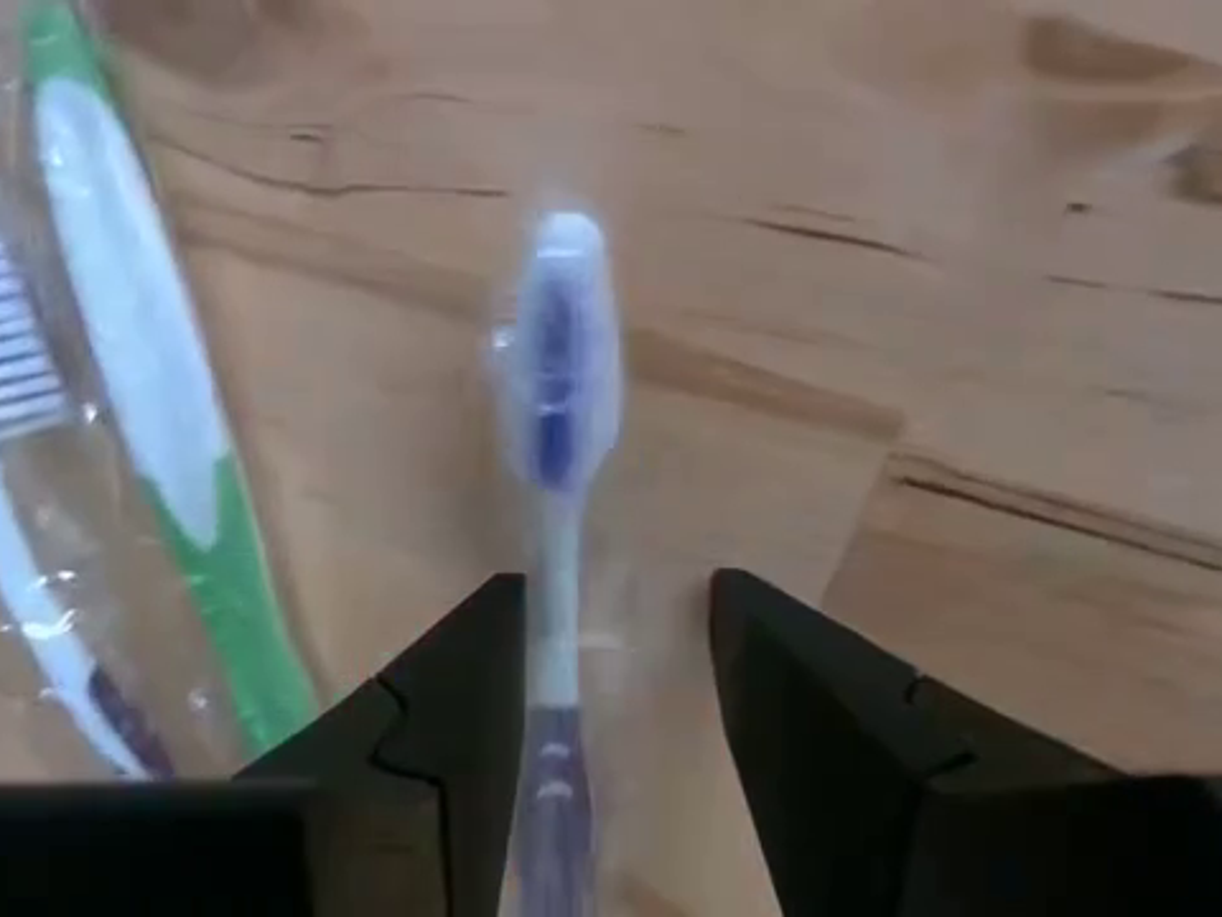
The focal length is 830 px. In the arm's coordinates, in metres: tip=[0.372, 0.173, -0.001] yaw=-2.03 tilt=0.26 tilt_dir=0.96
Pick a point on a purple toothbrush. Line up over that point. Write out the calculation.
Purple toothbrush: pixel (553, 383)
Where the gripper would land: (632, 595)
Offset right in the image ~ -0.011 m
Offset up in the image ~ 0.028 m
Image right, in the arm's axes = (cos(yaw), sin(yaw)) = (cos(-2.03), sin(-2.03)) = (-0.443, -0.896)
Image up, in the arm's axes = (-sin(yaw), cos(yaw)) = (0.896, -0.443)
Move = offset right * image right + offset up * image up = -0.011 * (-0.443, -0.896) + 0.028 * (0.896, -0.443) = (0.030, -0.003) m
New position = tip + move = (0.372, 0.173) + (0.030, -0.003) = (0.402, 0.170) m
Length of the move = sqrt(0.030**2 + (-0.003)**2) = 0.030 m
Lined up already (within 0.02 m)? 0.030 >= 0.02, so no
